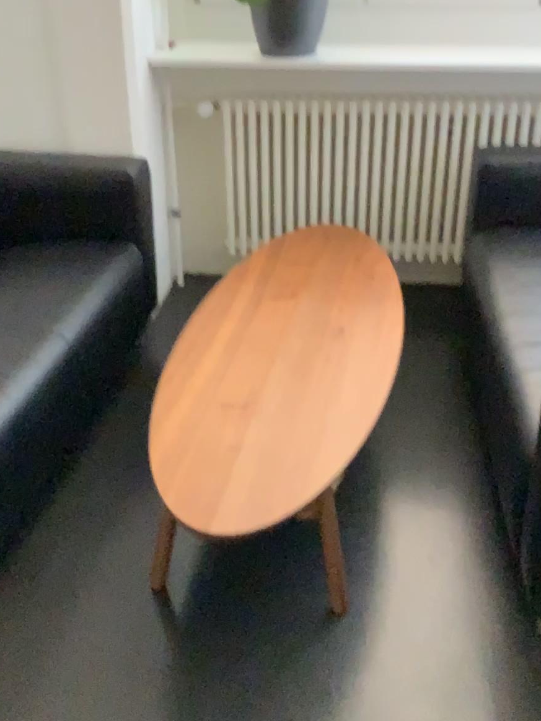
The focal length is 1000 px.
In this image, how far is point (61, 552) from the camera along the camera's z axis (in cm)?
250

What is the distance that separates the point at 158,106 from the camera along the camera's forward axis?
3623mm

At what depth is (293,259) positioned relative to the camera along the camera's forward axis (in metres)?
3.06

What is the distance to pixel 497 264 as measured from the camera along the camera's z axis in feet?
9.77

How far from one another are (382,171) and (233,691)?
226 cm

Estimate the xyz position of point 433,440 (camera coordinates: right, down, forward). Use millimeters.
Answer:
(479, 237, 2948)

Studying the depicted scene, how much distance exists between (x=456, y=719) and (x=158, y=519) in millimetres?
851

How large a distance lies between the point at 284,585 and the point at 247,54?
2.10 m

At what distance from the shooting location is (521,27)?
3.61m

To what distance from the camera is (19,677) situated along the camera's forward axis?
2103 millimetres

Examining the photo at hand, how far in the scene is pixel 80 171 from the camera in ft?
10.6

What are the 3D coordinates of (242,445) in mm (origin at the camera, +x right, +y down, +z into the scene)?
(-59, 180, 2117)

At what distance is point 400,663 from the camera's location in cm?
213

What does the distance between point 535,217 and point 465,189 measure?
1.08 ft

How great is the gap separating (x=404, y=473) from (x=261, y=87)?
5.57 feet

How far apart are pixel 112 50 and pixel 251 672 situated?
218 centimetres

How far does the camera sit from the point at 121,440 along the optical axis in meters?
3.08

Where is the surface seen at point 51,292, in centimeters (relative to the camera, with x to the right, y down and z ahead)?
(-64, -20, 292)
